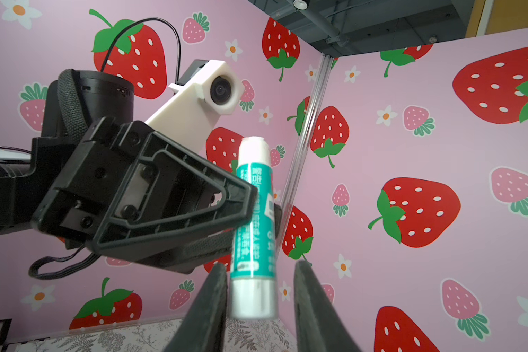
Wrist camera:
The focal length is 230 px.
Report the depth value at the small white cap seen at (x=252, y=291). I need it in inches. 3.5 in
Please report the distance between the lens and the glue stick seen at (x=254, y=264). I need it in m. 0.092 m
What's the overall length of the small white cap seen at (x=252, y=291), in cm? 1.8 cm
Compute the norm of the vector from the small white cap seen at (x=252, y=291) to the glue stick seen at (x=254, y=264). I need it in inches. 0.3 in
